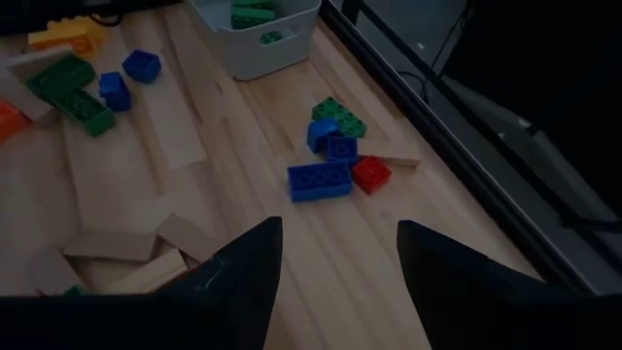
<question>Which side of the gripper, right or left, faces away from the orange brick @ (14, 122) in the camera image?</question>
<answer>right</answer>
<question>If you scatter-plot the objects' pixel coordinates on matplotlib's default y-up axes without inverting them, which of the blue brick @ (321, 181) or the orange brick @ (14, 122) is plotted lower?</question>
<answer>the orange brick</answer>
<question>Sweeping a ruler's edge bottom-to-top across the picture, which object does it meet first, the blue brick @ (321, 181) or the orange brick @ (14, 122)?</question>
<answer>the blue brick</answer>
<question>Which would a vertical shutter slit moving right-to-left across the frame expose first, the orange brick @ (14, 122) or the blue brick @ (321, 181)?</question>
<answer>the blue brick</answer>
